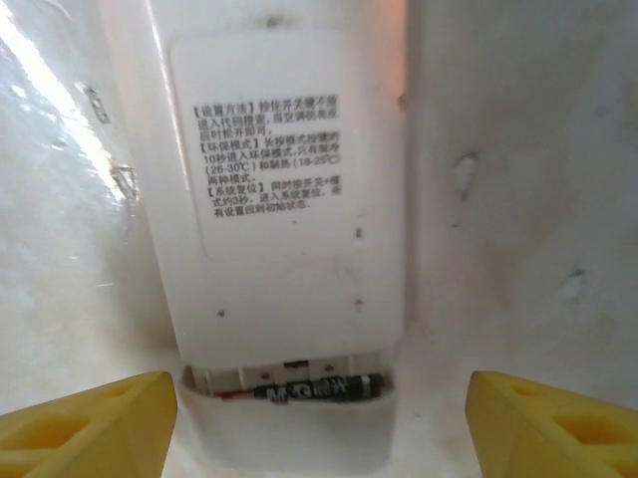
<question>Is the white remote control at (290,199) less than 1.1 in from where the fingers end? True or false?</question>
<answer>false</answer>
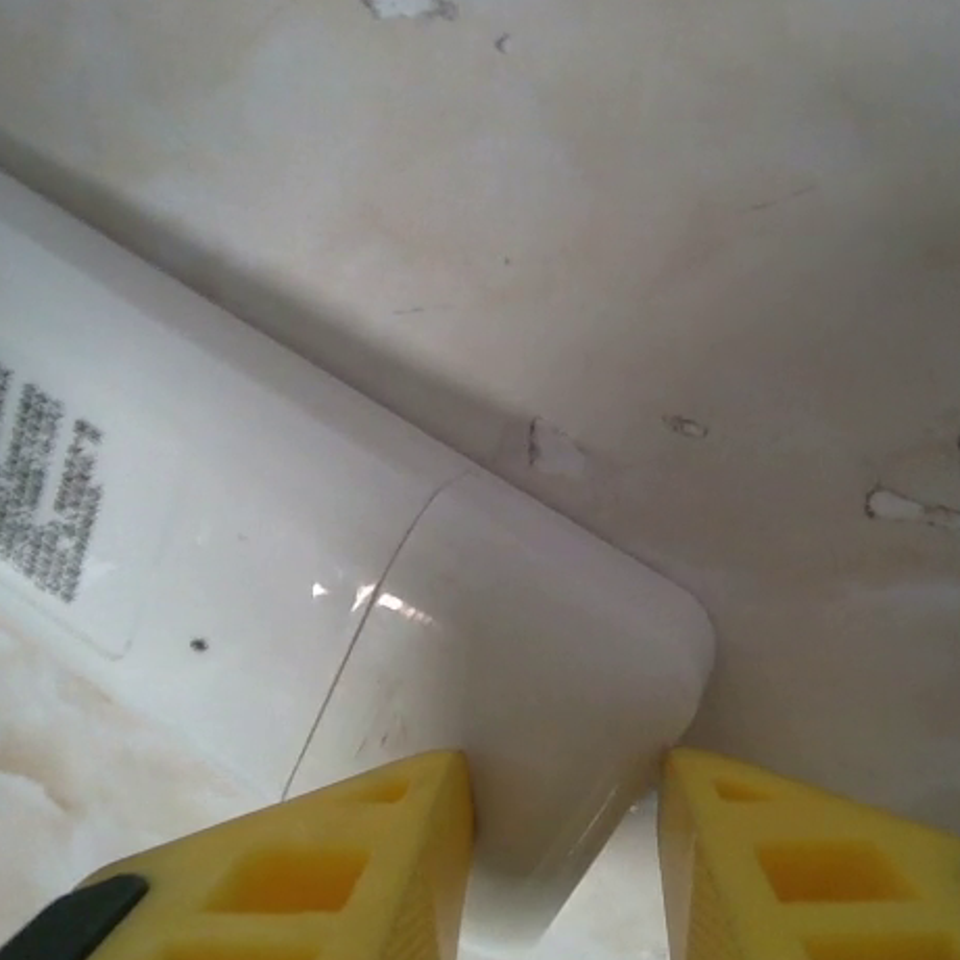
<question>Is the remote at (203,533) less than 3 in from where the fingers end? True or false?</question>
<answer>true</answer>
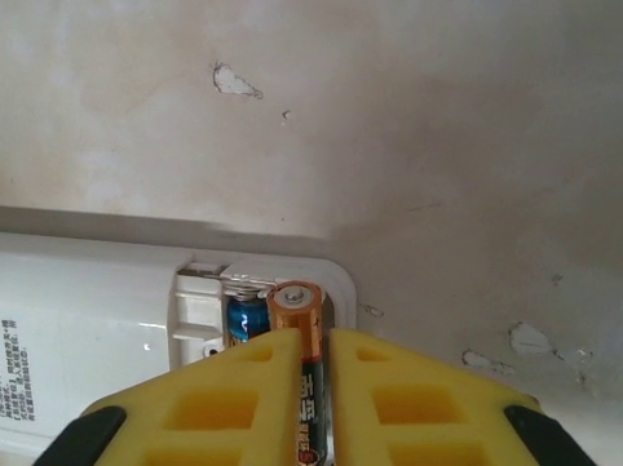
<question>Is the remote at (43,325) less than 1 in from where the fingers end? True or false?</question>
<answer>false</answer>
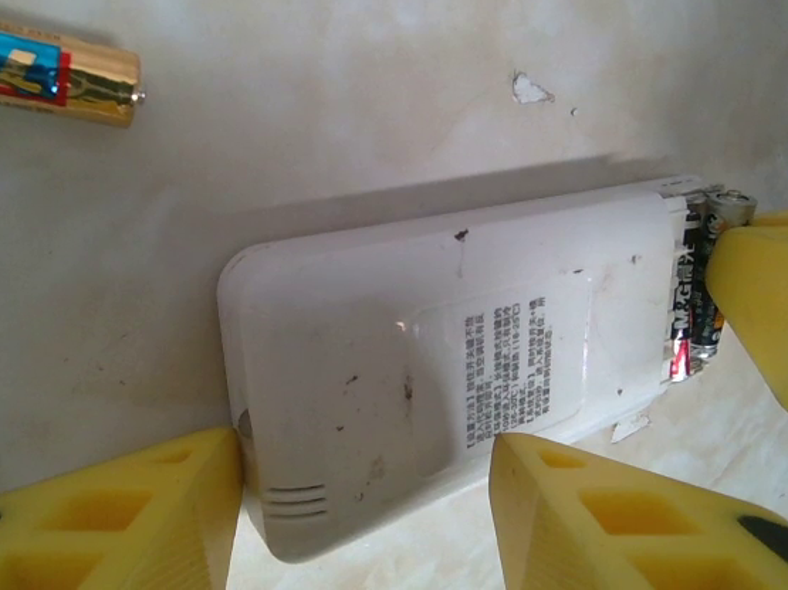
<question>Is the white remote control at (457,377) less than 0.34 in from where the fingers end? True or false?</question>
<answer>false</answer>
